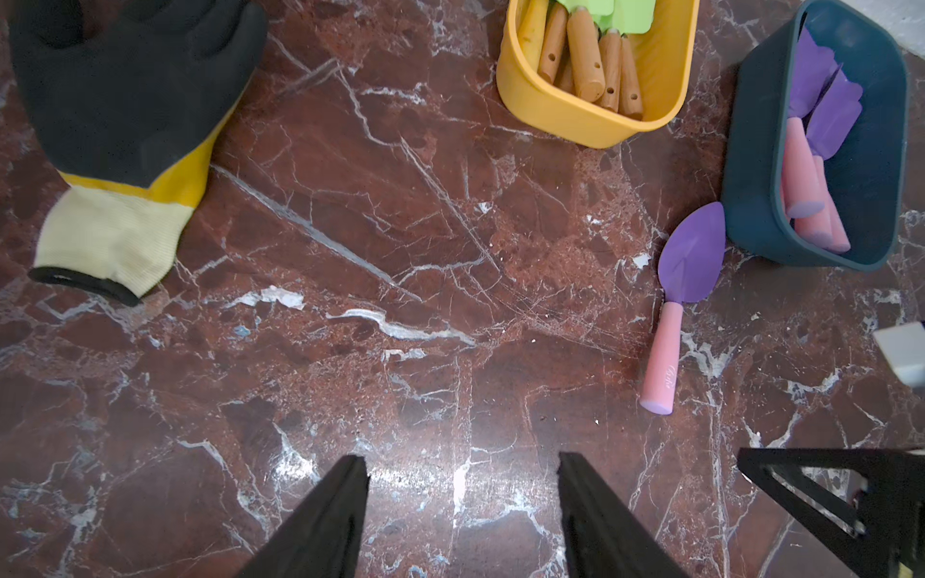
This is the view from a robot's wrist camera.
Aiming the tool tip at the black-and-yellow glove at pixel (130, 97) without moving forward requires 21.5 centimeters left and 9.7 centimeters up.
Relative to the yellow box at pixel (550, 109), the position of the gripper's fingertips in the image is lower.
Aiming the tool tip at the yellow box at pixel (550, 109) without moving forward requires 7.5 centimeters right and 9.0 centimeters up.
